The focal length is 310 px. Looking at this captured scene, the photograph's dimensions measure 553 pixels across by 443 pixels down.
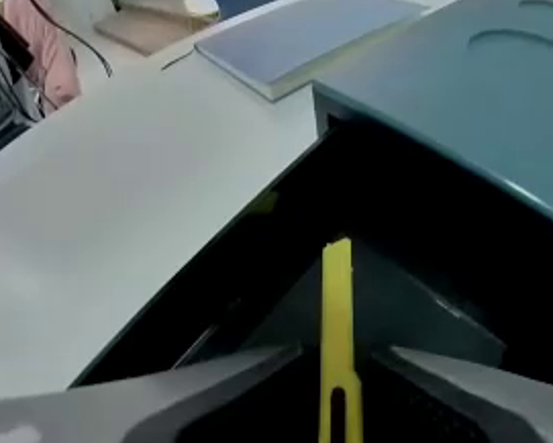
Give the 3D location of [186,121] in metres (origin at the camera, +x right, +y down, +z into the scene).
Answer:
(-0.079, -0.085, 0.260)

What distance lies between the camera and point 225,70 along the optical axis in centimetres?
29.6

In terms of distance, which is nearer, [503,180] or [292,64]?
[503,180]

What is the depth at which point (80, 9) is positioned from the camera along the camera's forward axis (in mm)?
2797

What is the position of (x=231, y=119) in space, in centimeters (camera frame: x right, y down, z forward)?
(-3.9, -8.4, 25.2)

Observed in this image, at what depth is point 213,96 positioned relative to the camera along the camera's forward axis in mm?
273

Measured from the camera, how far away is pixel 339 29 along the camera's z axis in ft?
0.930

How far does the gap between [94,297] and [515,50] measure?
29.3cm

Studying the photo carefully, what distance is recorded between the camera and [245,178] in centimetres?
21.5

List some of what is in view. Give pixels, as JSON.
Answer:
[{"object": "black box", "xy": [472, 225]}, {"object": "yellow stick", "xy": [339, 337]}]

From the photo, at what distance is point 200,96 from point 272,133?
0.304 feet

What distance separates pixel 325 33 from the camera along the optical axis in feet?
0.933

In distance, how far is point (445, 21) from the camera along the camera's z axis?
15.4 centimetres

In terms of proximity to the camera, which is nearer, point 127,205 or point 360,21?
point 127,205

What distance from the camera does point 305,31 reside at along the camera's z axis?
0.294m

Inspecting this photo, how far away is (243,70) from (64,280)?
22.5 cm

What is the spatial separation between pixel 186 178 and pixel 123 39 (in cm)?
300.6

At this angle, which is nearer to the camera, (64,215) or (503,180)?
(503,180)
